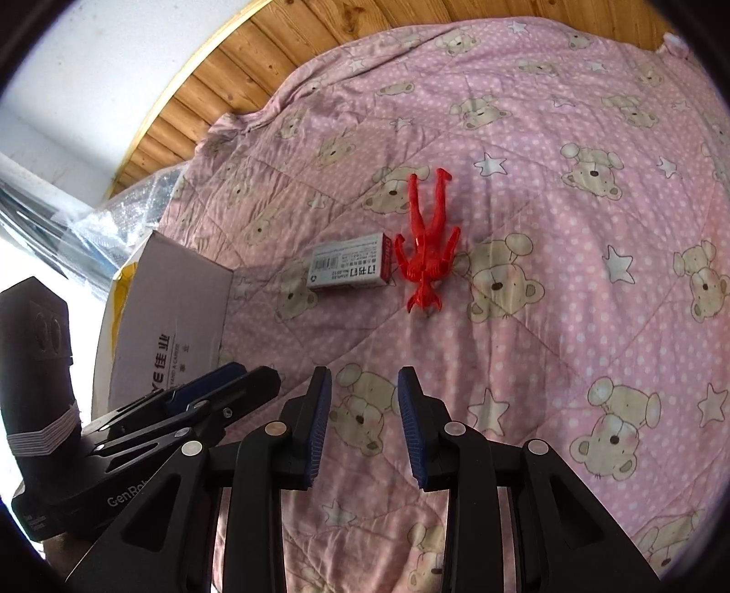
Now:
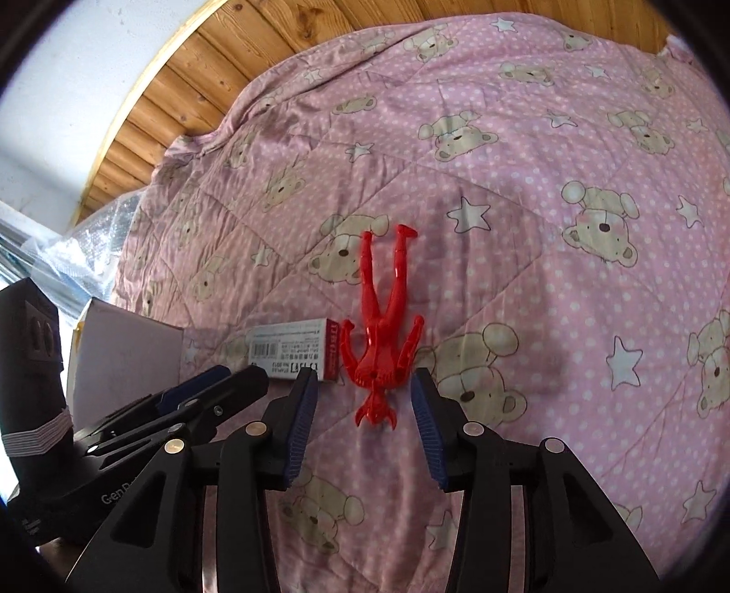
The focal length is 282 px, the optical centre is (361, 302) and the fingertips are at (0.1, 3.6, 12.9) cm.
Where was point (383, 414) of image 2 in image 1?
[430, 300]
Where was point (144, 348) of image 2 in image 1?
[197, 285]
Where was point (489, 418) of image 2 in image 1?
[515, 300]
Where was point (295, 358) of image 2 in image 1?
[354, 264]
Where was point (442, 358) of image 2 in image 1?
[475, 258]
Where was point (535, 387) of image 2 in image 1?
[549, 277]
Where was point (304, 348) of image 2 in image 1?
[363, 255]
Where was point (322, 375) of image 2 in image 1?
[379, 274]
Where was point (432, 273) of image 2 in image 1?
[464, 202]
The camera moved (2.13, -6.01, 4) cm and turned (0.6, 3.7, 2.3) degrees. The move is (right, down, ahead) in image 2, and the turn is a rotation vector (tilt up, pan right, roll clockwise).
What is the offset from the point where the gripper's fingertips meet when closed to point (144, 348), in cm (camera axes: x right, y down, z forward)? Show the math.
Same point in image 1: (197, 285)
Lens distortion: too large to triangulate
Estimated depth ≈ 22.3 cm
Right of the camera ≈ -22.3 cm
Down from the camera ≈ 4.8 cm
From the fingertips = (right, down, depth) − fingertips = (-22.3, 4.8, 22.3) − (0.1, 3.6, 12.9) = (-22.4, 1.2, 9.4) cm
If I closed now, would that point be between the fingertips? no
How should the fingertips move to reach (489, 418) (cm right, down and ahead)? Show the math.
Same point in image 1: (515, 300)
Lens distortion: too large to triangulate
Estimated depth ≈ 12.1 cm
Right of the camera ≈ 6.4 cm
Down from the camera ≈ 5.8 cm
From the fingertips = (right, down, depth) − fingertips = (6.4, 5.8, 12.1) − (0.1, 3.6, 12.9) = (6.3, 2.2, -0.8) cm
If I closed now, would that point be between the fingertips? no
